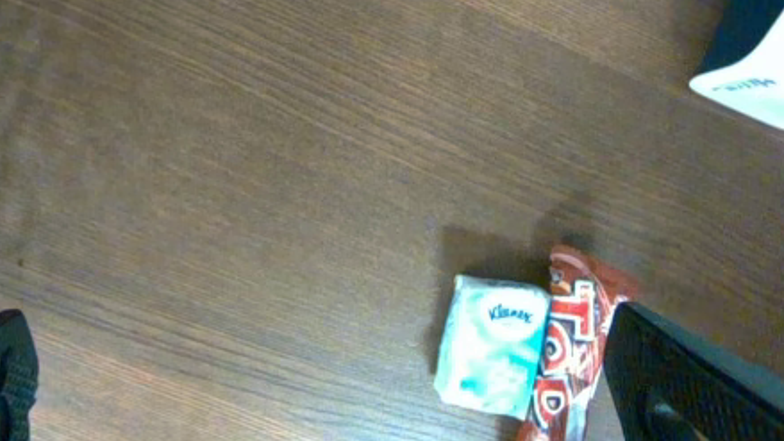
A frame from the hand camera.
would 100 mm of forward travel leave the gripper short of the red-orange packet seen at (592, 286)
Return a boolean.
True

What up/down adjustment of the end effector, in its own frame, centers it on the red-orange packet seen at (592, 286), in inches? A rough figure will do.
6 in down.

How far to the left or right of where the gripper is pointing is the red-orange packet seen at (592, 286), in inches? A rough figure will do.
6 in to the right.

